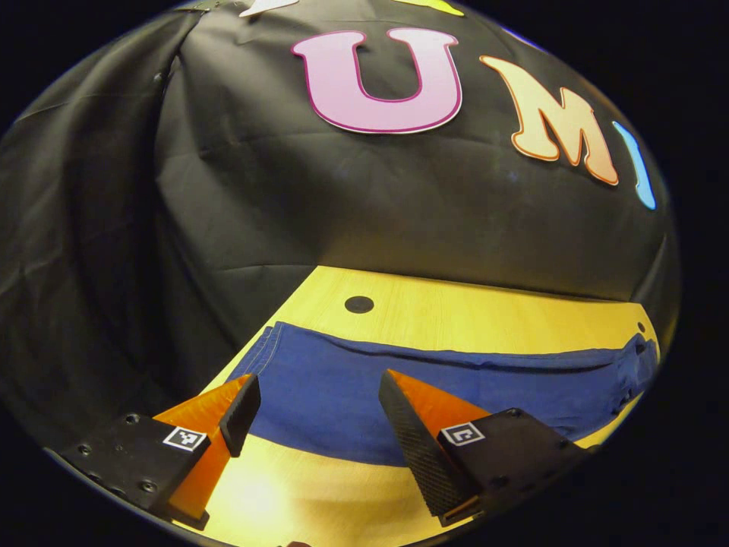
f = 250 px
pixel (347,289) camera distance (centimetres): 47.5
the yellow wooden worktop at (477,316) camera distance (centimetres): 40.4
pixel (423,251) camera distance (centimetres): 47.2
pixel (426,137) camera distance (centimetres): 34.3
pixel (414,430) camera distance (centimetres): 8.3
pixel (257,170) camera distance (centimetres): 43.5
